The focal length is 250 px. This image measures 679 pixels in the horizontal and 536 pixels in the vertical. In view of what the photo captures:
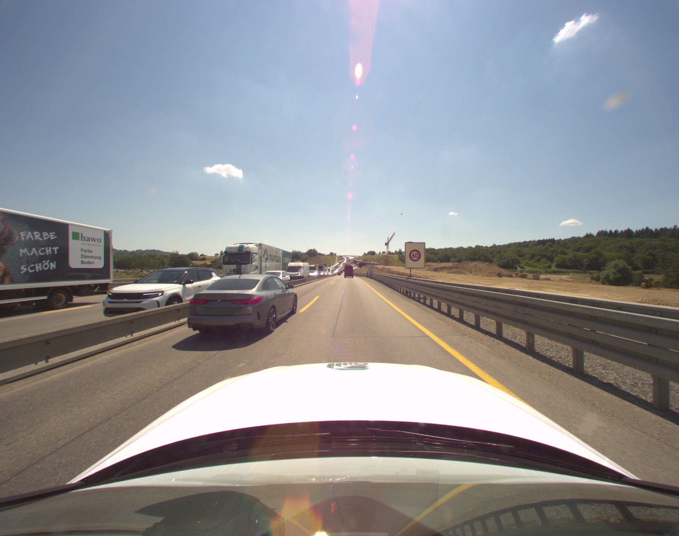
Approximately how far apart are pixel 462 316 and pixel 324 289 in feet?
42.8

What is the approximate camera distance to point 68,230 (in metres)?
10.5

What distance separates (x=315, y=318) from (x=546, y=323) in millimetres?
5665

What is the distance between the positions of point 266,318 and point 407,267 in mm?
11513

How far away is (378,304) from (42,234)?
1322 centimetres

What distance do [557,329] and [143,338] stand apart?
809 centimetres

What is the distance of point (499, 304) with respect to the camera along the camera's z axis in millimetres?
5506

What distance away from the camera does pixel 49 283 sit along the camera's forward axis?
960 centimetres

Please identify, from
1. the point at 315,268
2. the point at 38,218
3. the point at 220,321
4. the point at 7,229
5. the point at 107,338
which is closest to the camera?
the point at 220,321

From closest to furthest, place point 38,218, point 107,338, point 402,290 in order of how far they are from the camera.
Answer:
point 107,338
point 38,218
point 402,290

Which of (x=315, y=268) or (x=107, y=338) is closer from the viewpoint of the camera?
(x=107, y=338)

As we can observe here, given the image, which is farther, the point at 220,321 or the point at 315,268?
the point at 315,268

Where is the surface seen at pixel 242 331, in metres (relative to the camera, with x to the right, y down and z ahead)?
(-1.88, 1.20, 4.71)

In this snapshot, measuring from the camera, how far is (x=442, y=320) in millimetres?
7683

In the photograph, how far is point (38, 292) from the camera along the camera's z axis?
9435mm

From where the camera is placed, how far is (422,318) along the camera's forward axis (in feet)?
25.5

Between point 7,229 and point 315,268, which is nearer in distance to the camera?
point 7,229

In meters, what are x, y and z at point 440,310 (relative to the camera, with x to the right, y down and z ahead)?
(3.71, 1.66, 9.76)

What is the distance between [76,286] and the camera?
10.9m

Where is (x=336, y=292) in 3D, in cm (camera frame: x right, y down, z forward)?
(-49, 172, 1681)

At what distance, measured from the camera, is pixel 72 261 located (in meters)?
10.6

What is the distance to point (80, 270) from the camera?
11106 millimetres

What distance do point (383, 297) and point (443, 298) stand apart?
4.95 m
